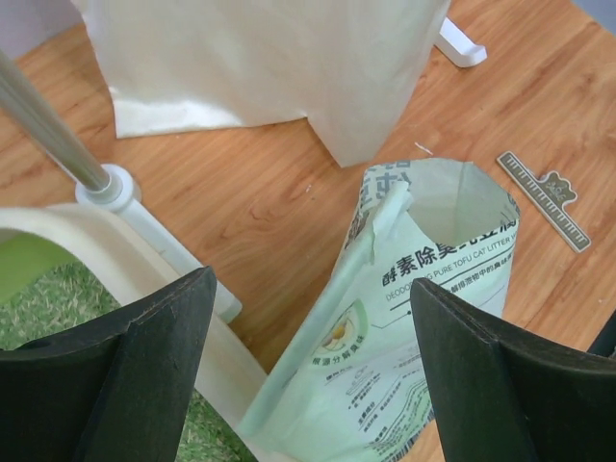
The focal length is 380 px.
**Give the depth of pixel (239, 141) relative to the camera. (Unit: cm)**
Estimated at 44.3 centimetres.

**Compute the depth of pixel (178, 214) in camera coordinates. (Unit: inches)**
That's 16.1 inches.

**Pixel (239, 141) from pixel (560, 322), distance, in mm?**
The distance is about 427 millimetres.

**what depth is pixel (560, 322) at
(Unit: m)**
0.425 metres from the camera.

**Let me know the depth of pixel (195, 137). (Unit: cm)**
The camera is 43.8 centimetres from pixel (195, 137).

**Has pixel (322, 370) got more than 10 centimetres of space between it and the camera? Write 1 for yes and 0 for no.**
1

